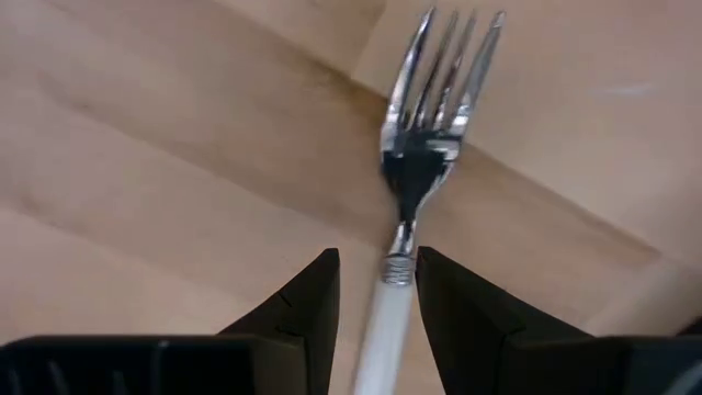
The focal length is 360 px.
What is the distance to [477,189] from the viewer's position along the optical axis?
0.370ft

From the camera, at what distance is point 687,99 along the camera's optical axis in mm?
98

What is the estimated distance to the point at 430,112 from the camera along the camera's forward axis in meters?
0.101

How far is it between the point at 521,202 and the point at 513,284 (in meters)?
0.035

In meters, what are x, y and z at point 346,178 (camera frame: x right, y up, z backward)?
(-0.001, 0.007, -0.112)

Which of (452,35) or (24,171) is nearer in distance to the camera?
(452,35)

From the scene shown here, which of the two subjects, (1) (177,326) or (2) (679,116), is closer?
(2) (679,116)

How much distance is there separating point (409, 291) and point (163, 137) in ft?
0.317

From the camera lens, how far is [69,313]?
0.470 feet

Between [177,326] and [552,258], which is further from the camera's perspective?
[177,326]

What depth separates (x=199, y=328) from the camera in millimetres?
146

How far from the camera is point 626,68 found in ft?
0.311

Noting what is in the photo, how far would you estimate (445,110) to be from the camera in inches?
3.95

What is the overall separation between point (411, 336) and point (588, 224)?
7.7 cm

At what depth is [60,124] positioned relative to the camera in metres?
0.106

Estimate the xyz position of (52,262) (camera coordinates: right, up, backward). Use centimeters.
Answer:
(-11.0, -2.3, -13.1)

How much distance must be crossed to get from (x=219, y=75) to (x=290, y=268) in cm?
6.9

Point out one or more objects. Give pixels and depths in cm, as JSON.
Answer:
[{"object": "steel-tined fork", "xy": [422, 143], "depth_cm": 10.3}]
